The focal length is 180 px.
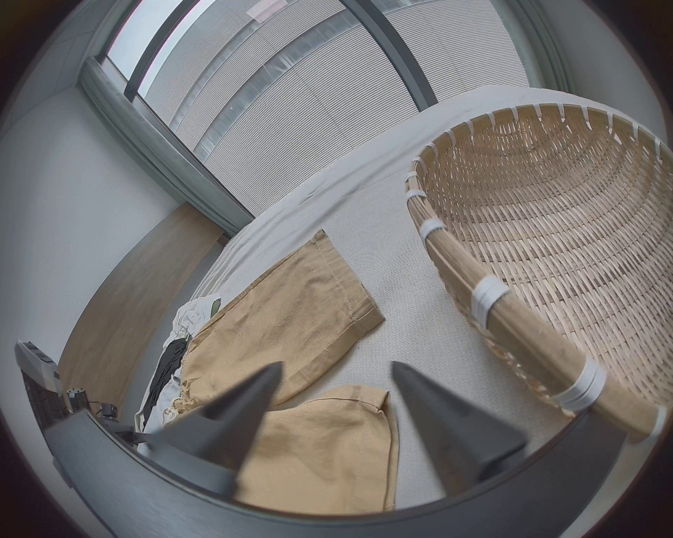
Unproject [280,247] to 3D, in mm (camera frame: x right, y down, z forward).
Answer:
(-136, -55, 432)

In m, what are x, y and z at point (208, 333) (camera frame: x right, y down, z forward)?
(-0.306, 0.153, 0.369)

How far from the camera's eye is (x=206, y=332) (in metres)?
0.37

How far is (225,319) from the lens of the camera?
0.34 m

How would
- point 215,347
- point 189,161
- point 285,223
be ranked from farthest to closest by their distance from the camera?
point 189,161, point 285,223, point 215,347

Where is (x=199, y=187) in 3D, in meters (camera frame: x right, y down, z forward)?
(-0.931, -0.561, 1.000)

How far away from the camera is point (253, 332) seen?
0.849 feet

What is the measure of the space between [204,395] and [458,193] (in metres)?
0.40

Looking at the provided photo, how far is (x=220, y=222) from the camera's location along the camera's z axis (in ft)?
3.99

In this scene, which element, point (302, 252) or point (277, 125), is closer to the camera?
point (302, 252)

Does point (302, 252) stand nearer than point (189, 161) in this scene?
Yes

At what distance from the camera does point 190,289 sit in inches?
37.67

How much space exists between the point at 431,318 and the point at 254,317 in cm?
26.6

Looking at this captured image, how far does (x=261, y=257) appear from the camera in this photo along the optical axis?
48.1 centimetres

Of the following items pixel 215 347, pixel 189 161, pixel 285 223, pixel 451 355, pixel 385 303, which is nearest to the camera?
pixel 451 355

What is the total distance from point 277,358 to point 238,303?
0.755ft

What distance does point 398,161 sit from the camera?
0.36 metres

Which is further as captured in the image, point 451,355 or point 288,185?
point 288,185

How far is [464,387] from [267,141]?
51.59 inches

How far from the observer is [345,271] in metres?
0.22

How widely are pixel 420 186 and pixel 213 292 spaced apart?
2.423 feet

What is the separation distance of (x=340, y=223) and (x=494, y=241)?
9.56 inches

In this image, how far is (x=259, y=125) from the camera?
0.87 meters
